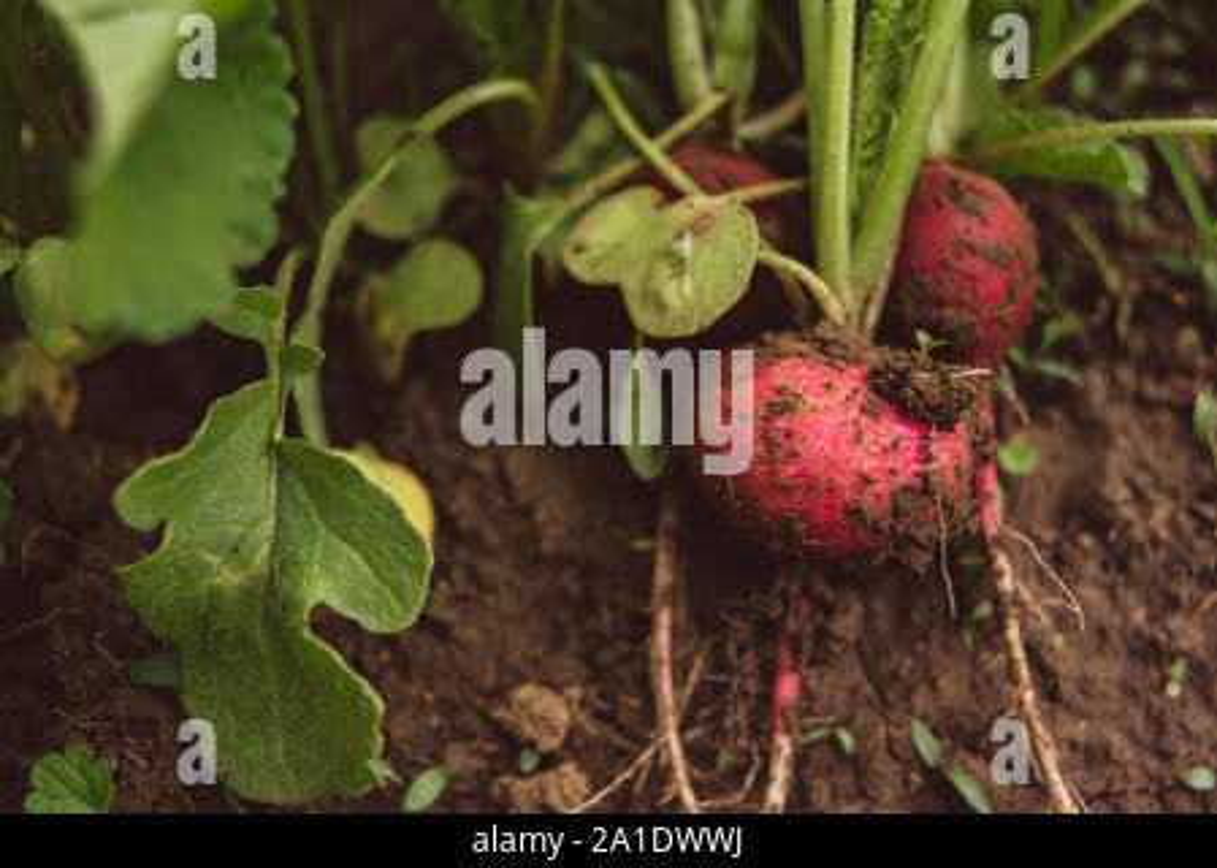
| depth to the thin white root at x=665, y=649 (cm) | 22.6 |
| lens-to-radish root at x=1017, y=646 distance (cm) | 22.3 |
| sensor-to-soil crumb at x=535, y=717 distance (cm) | 22.4 |
| the red radish at x=855, y=448 camera distance (cm) | 21.1 |
| the green leaf at x=272, y=584 camera distance (cm) | 20.4 |
